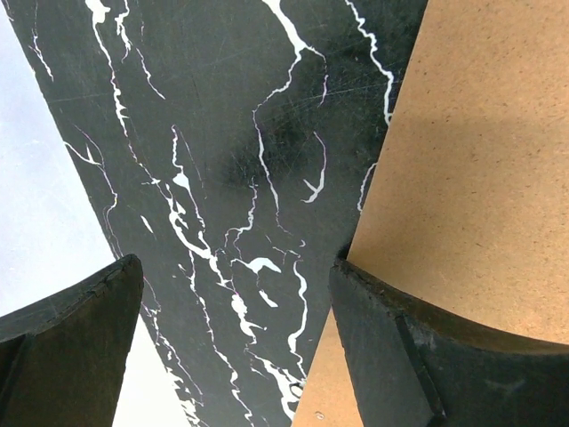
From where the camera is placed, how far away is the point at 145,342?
0.832 ft

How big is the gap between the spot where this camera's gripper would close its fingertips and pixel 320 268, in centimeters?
3.4

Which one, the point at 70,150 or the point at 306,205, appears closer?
the point at 306,205

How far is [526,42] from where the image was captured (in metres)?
0.093

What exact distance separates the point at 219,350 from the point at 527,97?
0.190 m

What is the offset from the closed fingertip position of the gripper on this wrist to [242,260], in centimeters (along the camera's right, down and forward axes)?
(0.0, 0.2, 2.2)

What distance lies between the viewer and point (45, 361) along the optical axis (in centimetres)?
7.1

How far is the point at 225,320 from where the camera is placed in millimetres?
201

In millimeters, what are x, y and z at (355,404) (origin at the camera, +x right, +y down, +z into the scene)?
(35, 95, 193)

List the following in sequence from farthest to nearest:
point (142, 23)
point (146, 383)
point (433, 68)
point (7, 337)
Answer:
point (146, 383), point (142, 23), point (433, 68), point (7, 337)

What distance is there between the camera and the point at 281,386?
0.705 ft

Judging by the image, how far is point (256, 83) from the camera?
12.3 cm

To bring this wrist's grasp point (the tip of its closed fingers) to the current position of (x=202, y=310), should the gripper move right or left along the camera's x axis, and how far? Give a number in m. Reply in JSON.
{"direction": "left", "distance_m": 0.026}

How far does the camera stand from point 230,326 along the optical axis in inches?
7.96

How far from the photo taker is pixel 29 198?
0.206 m

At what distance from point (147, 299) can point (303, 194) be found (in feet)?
0.441

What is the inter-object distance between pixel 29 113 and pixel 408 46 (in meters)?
0.192

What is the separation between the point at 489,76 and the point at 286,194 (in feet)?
0.231

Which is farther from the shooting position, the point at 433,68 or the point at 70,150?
the point at 70,150

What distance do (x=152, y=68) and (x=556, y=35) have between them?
0.116 metres

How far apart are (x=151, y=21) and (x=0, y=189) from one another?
138mm

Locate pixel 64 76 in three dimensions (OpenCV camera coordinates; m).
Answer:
(-0.092, -0.058, 0.152)

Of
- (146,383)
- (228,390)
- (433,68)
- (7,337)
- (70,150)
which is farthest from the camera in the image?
(146,383)

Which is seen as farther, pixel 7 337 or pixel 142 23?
pixel 142 23

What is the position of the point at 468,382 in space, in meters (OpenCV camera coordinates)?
(0.029, 0.027, 0.064)

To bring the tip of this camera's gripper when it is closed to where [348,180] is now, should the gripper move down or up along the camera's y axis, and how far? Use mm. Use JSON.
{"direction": "up", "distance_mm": 30}

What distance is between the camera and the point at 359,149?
0.403 feet
